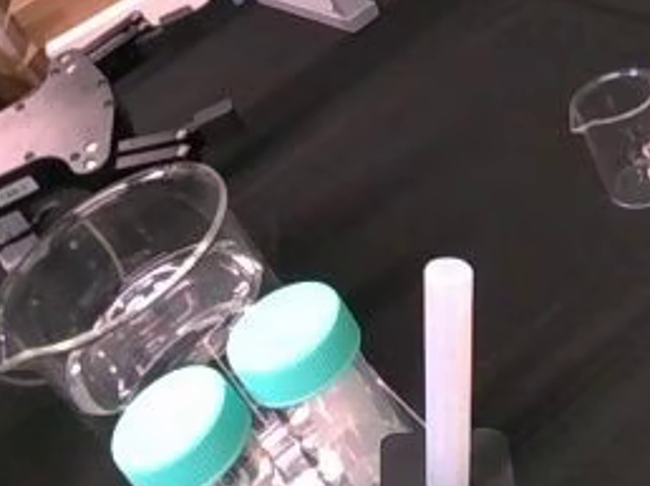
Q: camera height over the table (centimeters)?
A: 28.1
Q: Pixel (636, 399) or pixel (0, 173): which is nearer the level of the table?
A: pixel (636, 399)
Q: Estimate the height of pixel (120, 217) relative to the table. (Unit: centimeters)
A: 10.8
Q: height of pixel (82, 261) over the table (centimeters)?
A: 10.2
